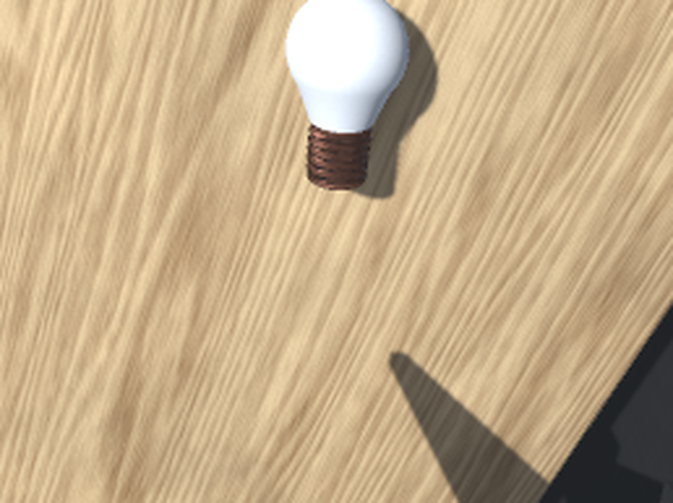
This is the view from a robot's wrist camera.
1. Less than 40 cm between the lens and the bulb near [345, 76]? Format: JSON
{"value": true}
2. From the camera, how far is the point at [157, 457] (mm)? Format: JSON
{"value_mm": 306}
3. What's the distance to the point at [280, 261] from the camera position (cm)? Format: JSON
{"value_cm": 25.7}
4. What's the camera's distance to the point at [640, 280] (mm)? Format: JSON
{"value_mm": 246}
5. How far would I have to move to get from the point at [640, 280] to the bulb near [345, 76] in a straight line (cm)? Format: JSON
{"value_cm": 11.6}
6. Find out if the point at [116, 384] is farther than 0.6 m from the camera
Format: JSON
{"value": false}
